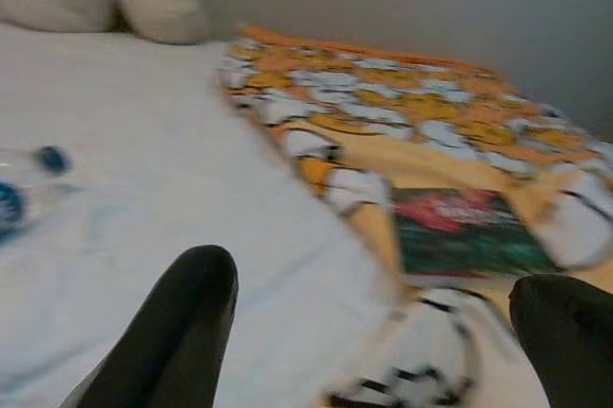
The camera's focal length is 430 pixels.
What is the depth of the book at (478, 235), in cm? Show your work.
Physical span ≈ 13.7 cm
Edge pixels: (396, 235), (534, 235)
Span in pixels = 534 − 396 = 138 px
Distance from the camera = focal length × physical span ÷ span in pixels = 430 × 13.7 ÷ 138 = 42.7 cm
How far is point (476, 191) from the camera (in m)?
0.51
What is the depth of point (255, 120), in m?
0.66
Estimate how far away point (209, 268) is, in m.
0.09
